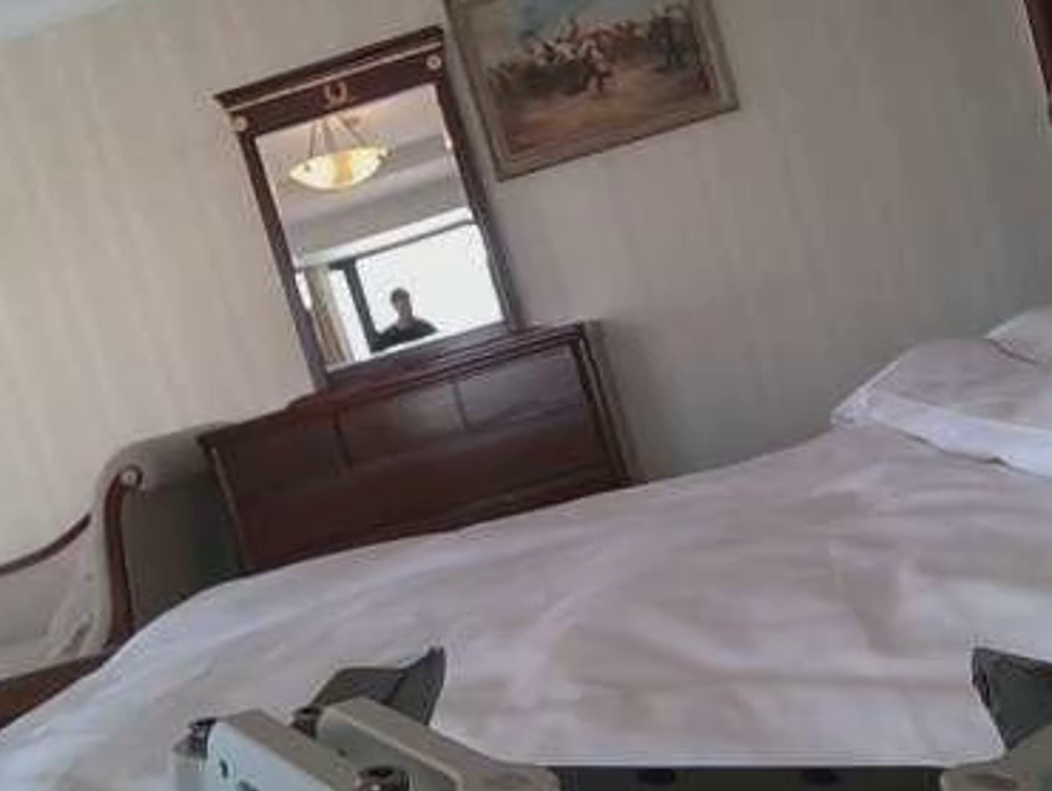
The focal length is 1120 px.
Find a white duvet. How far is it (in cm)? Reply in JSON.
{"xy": [789, 607], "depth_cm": 79.4}
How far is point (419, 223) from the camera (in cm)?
350.9
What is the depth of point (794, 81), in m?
3.468
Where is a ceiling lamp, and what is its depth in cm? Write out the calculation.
Pixel: (339, 163)
Edge pixels: (324, 190), (355, 129)
Apparent size = sqrt((355 - 324)^2 + (190 - 129)^2) = 68 px
Physical size ≈ 21.4 cm
Distance from the camera = focal length * physical size / apparent size = 1120 * 21.4 / 68 = 352.5 cm
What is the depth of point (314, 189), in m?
3.499
